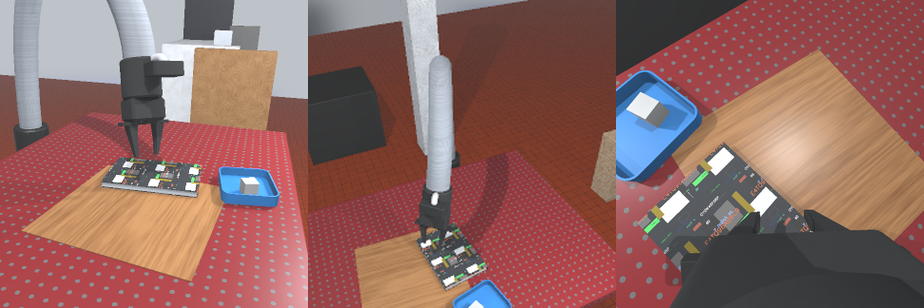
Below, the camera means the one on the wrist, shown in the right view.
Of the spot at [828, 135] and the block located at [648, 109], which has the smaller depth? the block located at [648, 109]
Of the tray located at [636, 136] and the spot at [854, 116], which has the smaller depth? the tray located at [636, 136]
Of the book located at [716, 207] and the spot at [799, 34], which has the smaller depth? the book located at [716, 207]
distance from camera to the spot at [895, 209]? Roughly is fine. 21 cm
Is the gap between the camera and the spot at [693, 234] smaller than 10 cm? no
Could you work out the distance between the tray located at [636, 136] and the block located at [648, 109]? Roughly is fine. 4 cm
